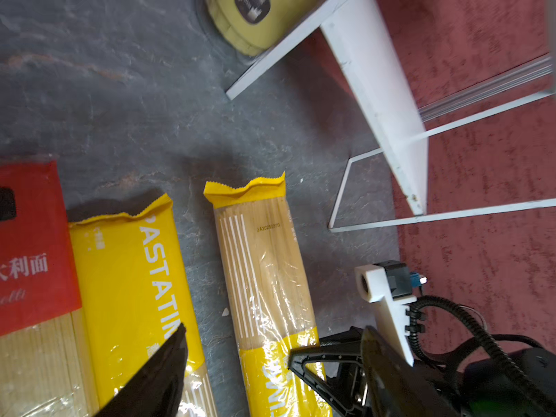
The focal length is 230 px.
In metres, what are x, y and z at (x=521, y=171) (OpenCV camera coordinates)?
(0.606, -0.086, 0.595)

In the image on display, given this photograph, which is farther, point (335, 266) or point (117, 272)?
point (335, 266)

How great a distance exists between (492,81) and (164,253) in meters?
0.878

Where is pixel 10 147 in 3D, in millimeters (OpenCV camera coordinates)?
(-200, -42, 171)

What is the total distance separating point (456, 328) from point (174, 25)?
870mm

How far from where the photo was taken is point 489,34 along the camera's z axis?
0.514 meters

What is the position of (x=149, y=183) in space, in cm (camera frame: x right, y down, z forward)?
(-13.1, -2.4, 23.7)

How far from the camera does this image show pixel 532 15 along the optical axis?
1.564ft

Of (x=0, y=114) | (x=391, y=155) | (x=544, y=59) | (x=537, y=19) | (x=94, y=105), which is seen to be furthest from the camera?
(x=544, y=59)

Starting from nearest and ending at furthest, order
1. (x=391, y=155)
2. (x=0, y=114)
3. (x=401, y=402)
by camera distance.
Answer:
(x=401, y=402)
(x=0, y=114)
(x=391, y=155)

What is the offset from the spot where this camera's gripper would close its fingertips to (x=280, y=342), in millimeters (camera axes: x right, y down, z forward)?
(4, 72, 135)

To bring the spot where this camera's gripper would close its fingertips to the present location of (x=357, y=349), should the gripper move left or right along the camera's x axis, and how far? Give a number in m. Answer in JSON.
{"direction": "right", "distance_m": 0.079}

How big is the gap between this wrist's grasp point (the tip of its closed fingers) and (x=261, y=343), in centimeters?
14.9

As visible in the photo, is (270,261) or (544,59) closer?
(270,261)

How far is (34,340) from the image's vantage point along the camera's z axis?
0.148 metres

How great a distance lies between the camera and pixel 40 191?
15.9cm

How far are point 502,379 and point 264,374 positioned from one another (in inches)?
7.65

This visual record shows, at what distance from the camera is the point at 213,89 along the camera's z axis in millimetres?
314

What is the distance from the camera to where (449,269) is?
0.668 meters

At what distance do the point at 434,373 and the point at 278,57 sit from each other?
34.9 centimetres

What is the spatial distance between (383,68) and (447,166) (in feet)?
1.746

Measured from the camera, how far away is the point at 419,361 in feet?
0.809

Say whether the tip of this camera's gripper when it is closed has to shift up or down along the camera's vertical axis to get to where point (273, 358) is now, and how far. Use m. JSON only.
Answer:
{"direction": "down", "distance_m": 0.084}

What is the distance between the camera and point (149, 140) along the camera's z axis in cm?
24.4

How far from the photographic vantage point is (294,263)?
0.244 meters

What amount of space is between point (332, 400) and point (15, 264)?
0.265 metres

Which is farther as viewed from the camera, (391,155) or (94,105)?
(391,155)
